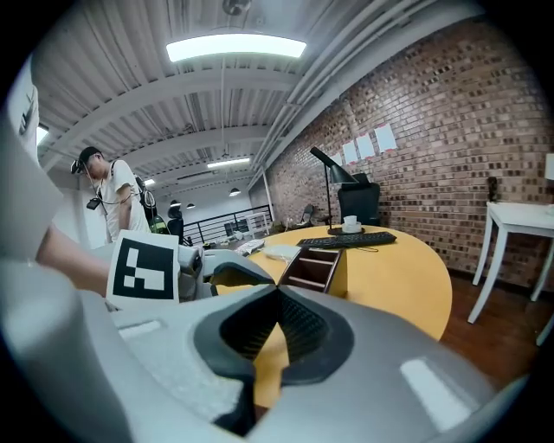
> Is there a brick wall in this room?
Yes, on the right.
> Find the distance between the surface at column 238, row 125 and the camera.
The photo places the surface at column 238, row 125 at a depth of 2.6 meters.
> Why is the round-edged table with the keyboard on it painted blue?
That table isn't blue; its top is yellow.
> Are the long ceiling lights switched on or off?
Switched on
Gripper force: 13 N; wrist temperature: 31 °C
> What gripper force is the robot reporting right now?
The gripper force reads 13 N.
